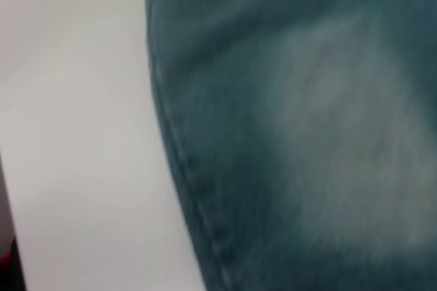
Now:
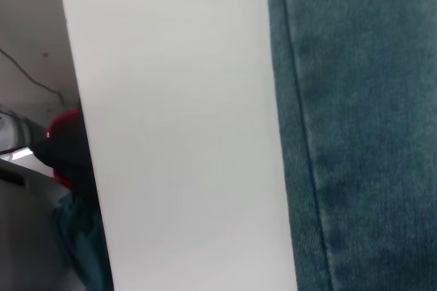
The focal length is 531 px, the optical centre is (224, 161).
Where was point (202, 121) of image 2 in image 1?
[117, 211]
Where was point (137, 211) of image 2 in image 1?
[66, 288]
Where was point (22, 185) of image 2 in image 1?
out of view
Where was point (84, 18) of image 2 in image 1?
[22, 146]
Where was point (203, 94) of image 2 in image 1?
[117, 192]
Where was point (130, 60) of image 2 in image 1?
[59, 173]
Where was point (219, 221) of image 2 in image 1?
[133, 286]
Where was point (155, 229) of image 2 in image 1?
out of view
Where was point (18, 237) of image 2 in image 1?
out of view
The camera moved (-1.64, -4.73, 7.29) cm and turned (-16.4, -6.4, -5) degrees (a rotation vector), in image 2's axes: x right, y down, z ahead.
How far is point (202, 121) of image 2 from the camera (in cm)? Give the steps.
Match in image 1: (117, 211)
Lens distortion: small
Corrected for the turn = (117, 211) rotated by (16.4, 6.4, 5) degrees = (179, 51)
Parallax in y = 51 - 121 = -70 px
Pixels from centre = 51 - 161 = -110 px
Depth = (focal length × move down - pixels from centre × move ahead) / parallax = (531 × (-4.73) - (-110) × 7.29) / (-70) = (-2511.63 - (-801.9)) / (-70) = -1709.73 / (-70) = 24.4 cm
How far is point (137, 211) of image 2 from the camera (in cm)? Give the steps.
Match in image 1: (66, 288)
Lens distortion: small
Corrected for the turn = (66, 288) rotated by (16.4, 6.4, 5) degrees = (128, 121)
Parallax in y = 121 - 211 = -90 px
Pixels from centre = 121 - 161 = -40 px
Depth = (focal length × move down - pixels from centre × move ahead) / parallax = (531 × (-4.73) - (-40) × 7.29) / (-90) = (-2511.63 - (-291.6)) / (-90) = -2220.03 / (-90) = 24.7 cm
